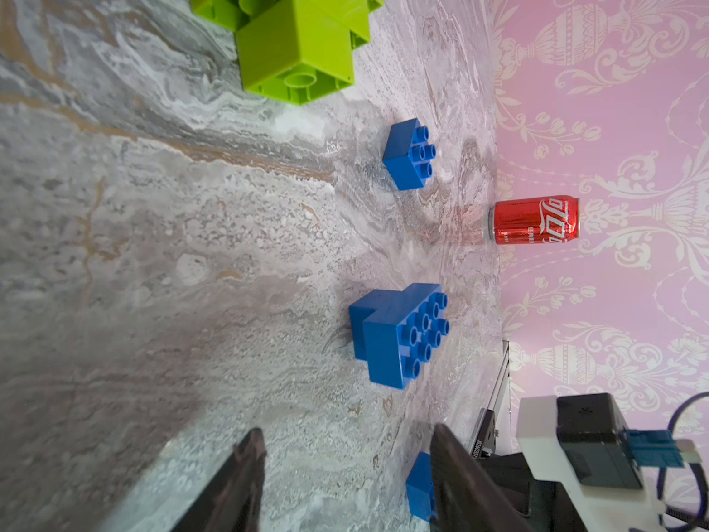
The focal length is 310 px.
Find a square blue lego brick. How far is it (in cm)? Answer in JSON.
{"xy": [408, 153], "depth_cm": 19.8}
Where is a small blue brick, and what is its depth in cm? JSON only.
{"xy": [421, 486], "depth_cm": 24.3}
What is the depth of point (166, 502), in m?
0.096
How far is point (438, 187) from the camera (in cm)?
30.0
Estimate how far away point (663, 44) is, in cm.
45.3
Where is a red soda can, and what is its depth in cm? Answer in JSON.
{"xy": [532, 220], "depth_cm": 44.8}
